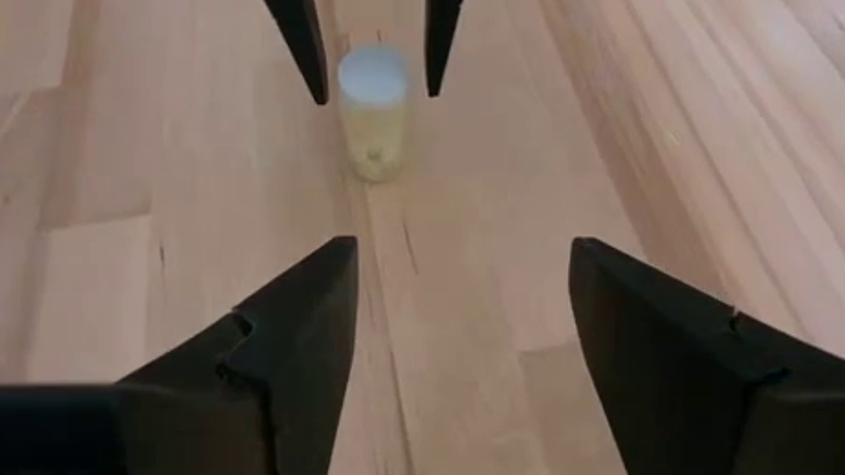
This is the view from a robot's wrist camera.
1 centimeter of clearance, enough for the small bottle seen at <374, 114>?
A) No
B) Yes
A)
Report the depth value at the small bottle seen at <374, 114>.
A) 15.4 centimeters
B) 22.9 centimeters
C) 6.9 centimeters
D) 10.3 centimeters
B)
